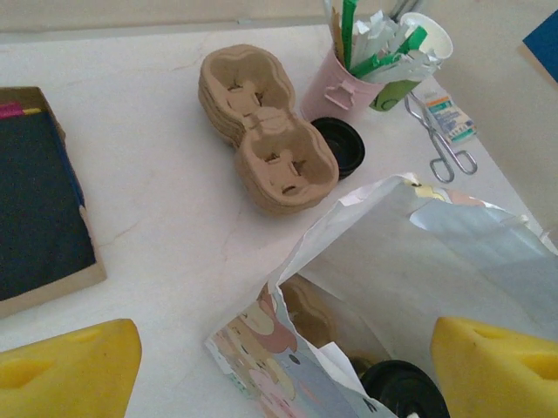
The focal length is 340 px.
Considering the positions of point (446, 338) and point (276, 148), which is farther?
point (276, 148)

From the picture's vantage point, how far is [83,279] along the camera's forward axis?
31.3cm

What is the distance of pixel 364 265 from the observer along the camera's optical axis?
298mm

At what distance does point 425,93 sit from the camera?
655mm

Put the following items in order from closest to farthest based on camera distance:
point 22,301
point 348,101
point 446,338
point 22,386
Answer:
point 22,386, point 446,338, point 22,301, point 348,101

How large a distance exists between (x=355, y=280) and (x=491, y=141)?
0.57 metres

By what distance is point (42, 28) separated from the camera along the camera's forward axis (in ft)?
1.52

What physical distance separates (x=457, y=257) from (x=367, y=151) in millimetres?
343

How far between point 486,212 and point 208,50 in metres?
0.47

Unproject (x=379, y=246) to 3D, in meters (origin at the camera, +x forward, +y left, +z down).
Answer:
(0.265, -0.078, 0.029)

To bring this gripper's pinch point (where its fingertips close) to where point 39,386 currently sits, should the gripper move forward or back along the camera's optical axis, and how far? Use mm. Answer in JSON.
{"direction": "back", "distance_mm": 33}

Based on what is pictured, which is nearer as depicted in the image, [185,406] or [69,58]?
[185,406]

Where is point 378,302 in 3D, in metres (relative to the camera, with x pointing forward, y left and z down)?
(0.325, -0.094, 0.090)

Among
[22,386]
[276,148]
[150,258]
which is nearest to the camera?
[22,386]

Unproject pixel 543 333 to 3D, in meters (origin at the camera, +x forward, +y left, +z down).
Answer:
(0.208, -0.162, 0.077)

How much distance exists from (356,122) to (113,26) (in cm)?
40.3

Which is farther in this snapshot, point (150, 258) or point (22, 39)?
point (22, 39)

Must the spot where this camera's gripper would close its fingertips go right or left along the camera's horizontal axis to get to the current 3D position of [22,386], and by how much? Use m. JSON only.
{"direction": "left", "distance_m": 0.048}

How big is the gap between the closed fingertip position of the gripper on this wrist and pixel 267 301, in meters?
0.05

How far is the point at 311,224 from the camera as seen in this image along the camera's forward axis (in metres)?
0.46

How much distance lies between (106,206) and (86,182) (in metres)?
0.04

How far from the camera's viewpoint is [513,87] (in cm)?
64.6

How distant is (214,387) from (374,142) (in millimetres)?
424

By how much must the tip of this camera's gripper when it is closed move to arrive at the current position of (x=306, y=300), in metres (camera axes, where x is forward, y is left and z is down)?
(0.269, -0.027, 0.062)

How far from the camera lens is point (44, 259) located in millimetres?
325

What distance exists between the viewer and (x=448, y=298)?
25.7 cm

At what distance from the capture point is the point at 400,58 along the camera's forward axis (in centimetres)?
35.7
